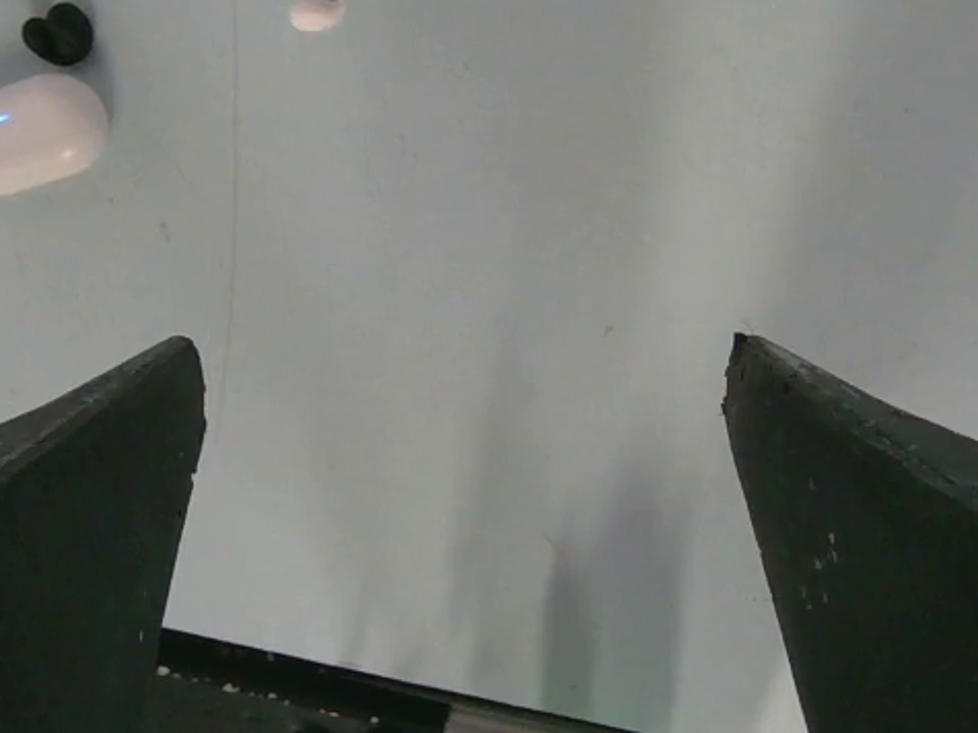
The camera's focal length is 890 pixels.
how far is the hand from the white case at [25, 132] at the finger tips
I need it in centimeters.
27.5 cm
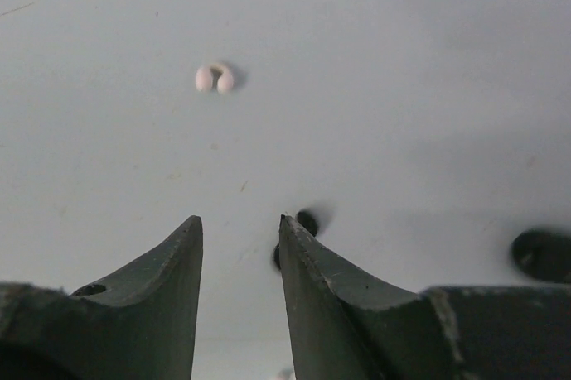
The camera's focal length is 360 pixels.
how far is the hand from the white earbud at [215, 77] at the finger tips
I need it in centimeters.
15.7 cm
